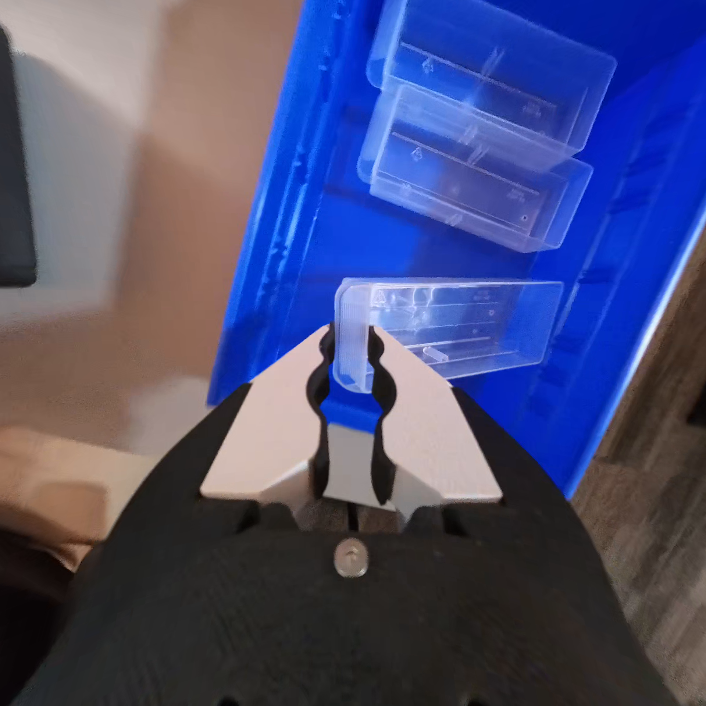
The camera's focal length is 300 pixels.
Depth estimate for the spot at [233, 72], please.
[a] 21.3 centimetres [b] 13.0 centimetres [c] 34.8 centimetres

[a] 21.3 centimetres

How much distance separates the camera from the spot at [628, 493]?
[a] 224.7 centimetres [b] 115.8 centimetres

[b] 115.8 centimetres

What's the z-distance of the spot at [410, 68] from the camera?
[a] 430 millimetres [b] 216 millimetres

[b] 216 millimetres

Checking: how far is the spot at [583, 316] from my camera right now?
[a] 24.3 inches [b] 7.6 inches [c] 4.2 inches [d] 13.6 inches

[b] 7.6 inches

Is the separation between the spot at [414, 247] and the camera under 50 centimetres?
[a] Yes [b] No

[a] Yes

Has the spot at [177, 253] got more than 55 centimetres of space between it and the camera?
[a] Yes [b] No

[b] No

